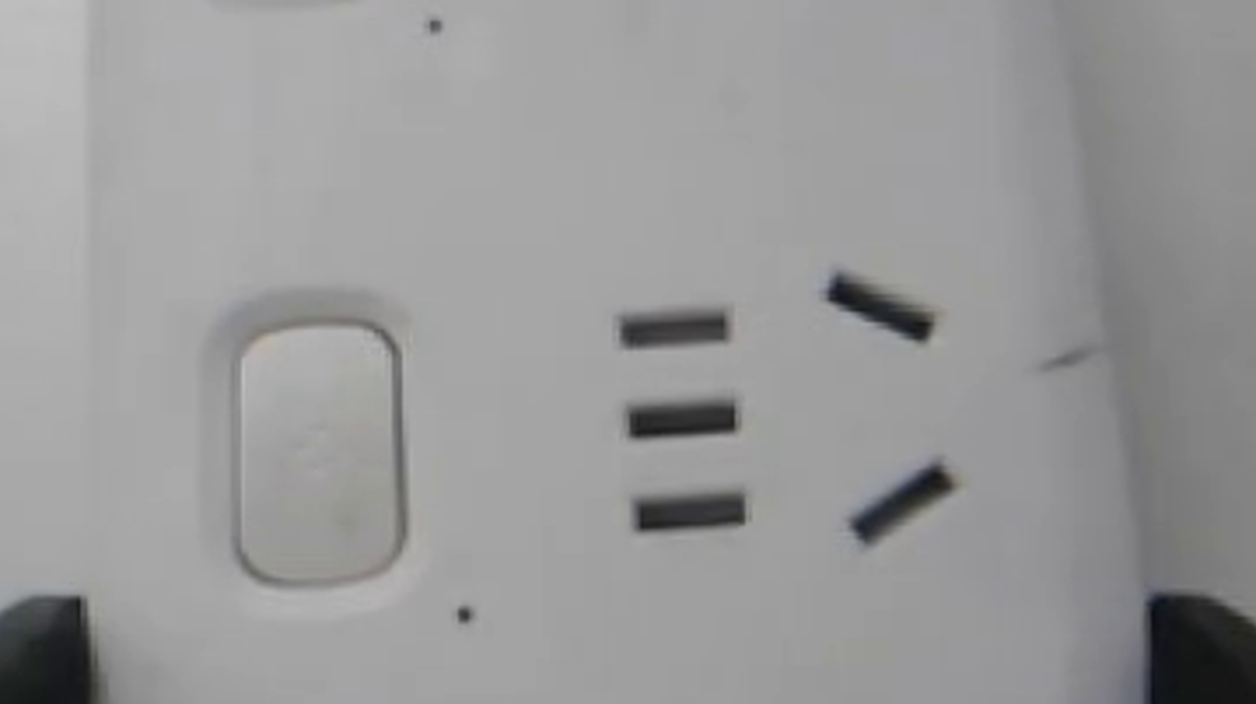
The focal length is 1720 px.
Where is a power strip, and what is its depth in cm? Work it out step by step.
Pixel: (617, 537)
Endpoints: (96, 260), (1086, 260)
Apparent size = 1086 − 96 = 990 px
True size ≈ 6.8 cm
Distance from the camera = focal length × true size / apparent size = 1720 × 6.8 / 990 = 11.8 cm
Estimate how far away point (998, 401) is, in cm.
11.4
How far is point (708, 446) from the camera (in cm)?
11.3
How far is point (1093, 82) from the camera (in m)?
0.152
